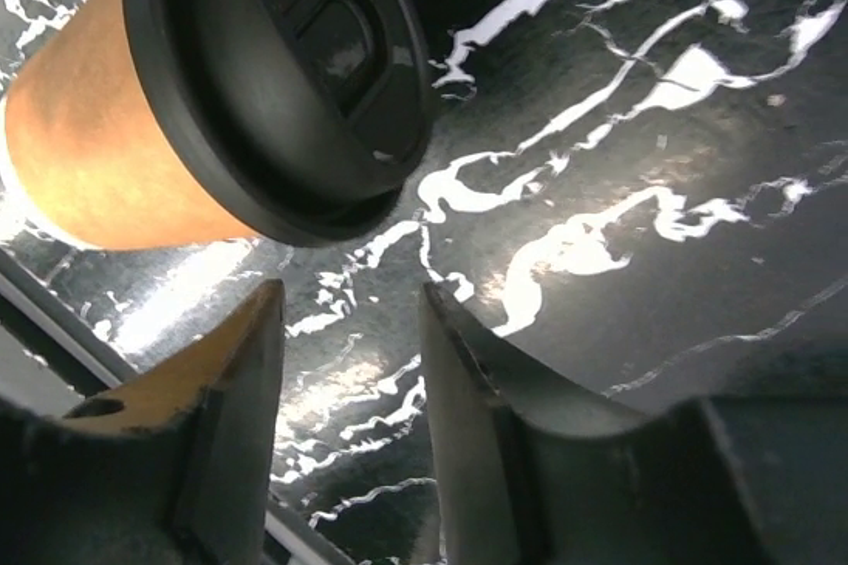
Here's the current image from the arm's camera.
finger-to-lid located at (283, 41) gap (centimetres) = 6.7
